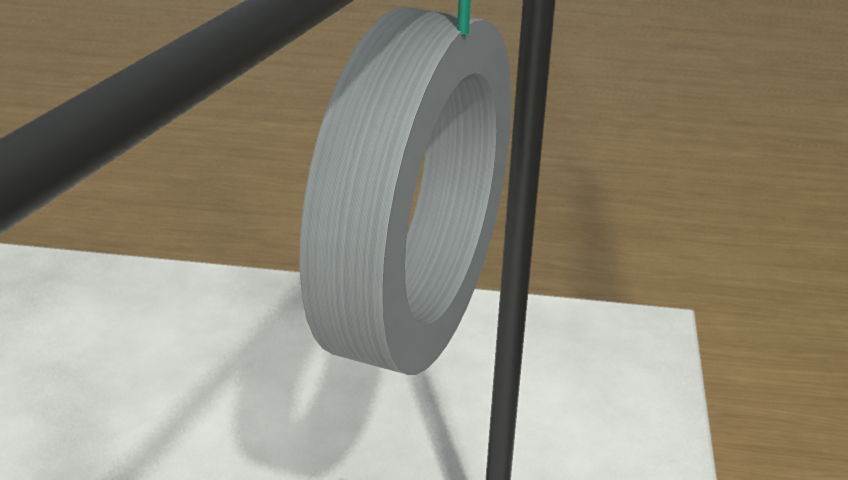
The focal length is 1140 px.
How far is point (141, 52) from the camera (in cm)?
330.5
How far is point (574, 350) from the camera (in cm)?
65.6
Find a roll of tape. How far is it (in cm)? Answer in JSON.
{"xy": [381, 183], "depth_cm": 28.8}
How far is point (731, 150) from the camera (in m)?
2.865
